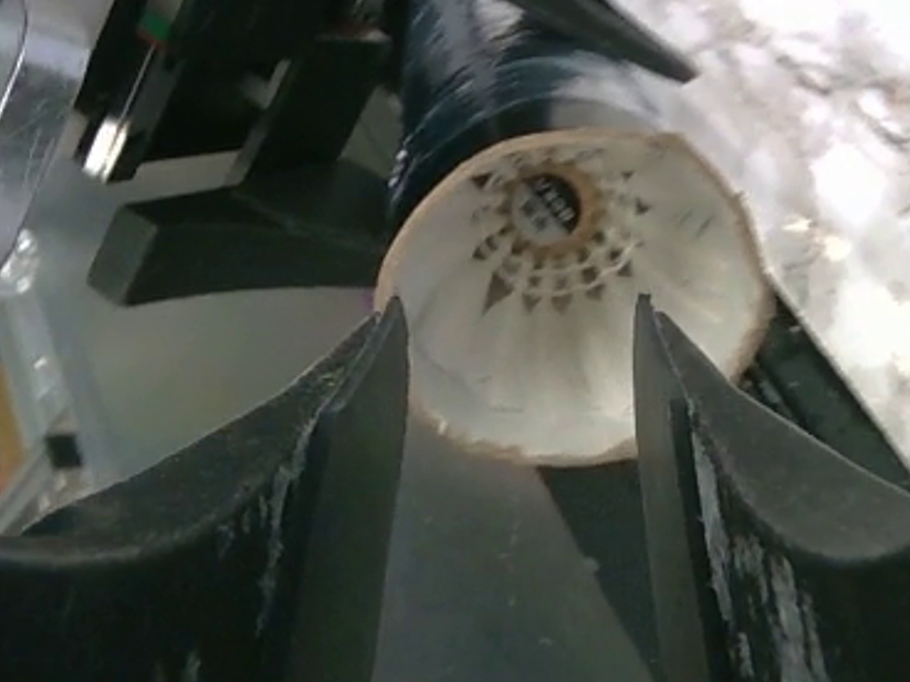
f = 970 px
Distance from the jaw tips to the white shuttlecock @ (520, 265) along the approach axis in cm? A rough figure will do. That'd be 3 cm.
